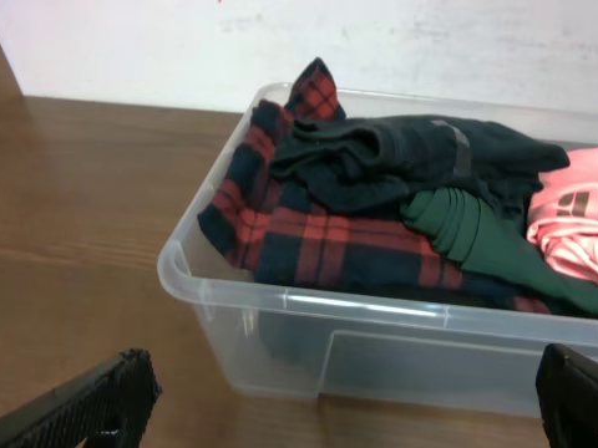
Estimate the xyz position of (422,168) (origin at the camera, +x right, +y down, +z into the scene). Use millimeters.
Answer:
(79, -35, 250)

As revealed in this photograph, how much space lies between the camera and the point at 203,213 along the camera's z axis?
0.247 m

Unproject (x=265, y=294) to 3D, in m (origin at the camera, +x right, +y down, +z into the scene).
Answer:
(-0.016, 0.036, 0.208)

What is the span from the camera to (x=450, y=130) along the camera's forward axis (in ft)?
0.867

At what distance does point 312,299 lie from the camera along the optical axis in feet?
0.673

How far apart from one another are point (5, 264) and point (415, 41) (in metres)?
0.555

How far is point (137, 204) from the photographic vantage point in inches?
18.96

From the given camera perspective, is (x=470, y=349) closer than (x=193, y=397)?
Yes

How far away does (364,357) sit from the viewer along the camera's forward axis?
9.74 inches

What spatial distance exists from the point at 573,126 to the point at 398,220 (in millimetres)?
249

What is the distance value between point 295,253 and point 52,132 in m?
0.521

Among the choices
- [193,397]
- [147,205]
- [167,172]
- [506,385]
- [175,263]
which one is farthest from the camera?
[167,172]

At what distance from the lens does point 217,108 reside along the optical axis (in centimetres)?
67.3

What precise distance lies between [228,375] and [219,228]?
0.118 m

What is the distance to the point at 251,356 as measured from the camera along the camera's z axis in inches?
10.67

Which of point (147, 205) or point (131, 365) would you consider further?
point (147, 205)

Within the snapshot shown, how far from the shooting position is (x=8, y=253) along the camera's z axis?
0.420 m

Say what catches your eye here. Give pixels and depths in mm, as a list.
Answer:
- pale wall (497, 45): 547 mm
